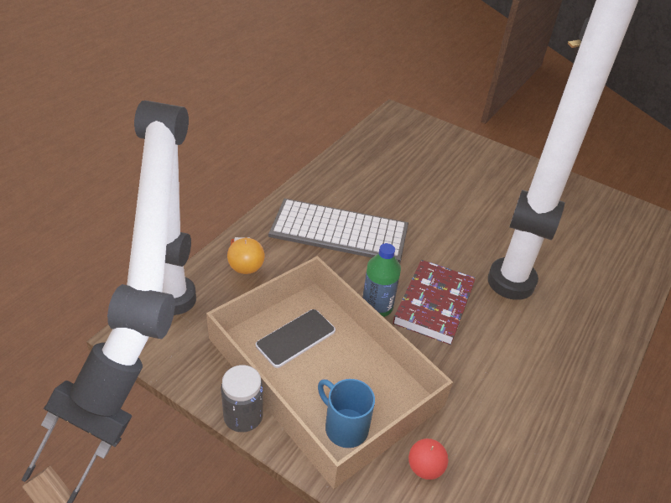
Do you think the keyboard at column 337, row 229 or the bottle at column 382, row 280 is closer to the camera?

bottle

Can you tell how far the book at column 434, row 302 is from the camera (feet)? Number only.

4.3

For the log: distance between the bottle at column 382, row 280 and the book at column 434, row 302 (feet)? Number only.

0.5

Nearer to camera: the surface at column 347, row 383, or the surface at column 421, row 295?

surface at column 347, row 383

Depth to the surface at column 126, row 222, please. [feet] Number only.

9.2

